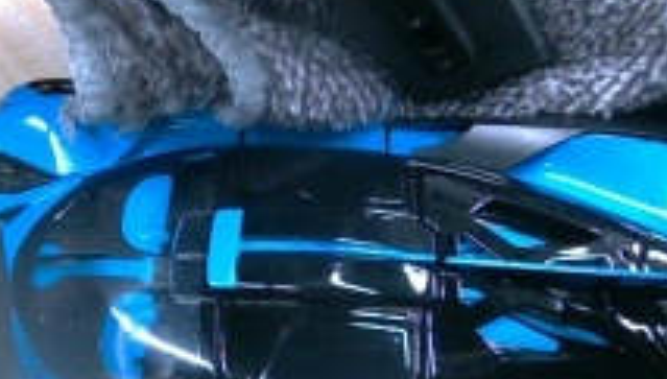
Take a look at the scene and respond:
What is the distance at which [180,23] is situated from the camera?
102 millimetres

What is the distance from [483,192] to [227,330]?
0.139ft

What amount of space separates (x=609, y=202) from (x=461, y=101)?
0.090 feet

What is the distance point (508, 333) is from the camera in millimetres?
92

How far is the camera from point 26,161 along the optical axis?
107mm

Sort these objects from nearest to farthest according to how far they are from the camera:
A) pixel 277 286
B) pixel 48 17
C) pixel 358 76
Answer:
1. pixel 277 286
2. pixel 358 76
3. pixel 48 17

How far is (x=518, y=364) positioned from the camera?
91 mm

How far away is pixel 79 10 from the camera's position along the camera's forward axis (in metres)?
0.098

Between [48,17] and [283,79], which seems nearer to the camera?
[283,79]

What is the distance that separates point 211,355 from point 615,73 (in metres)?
0.076

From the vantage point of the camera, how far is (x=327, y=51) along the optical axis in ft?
0.349

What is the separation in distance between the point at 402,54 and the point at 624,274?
45mm

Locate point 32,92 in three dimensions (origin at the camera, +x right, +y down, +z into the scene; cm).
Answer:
(-5.1, -1.6, 11.2)

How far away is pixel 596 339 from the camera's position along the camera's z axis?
9.3 cm

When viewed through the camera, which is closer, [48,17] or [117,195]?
[117,195]

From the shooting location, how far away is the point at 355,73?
109mm

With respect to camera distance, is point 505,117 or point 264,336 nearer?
point 264,336

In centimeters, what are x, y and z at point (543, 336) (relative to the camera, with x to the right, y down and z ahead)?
(2.8, 2.0, 9.3)

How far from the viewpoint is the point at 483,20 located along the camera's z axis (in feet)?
0.338

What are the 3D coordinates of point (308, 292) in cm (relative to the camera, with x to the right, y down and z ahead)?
(-0.3, 1.4, 8.9)

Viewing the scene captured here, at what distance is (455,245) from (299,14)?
0.042m

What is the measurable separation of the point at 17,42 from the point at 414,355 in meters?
0.115

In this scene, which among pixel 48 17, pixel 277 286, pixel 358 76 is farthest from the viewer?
pixel 48 17
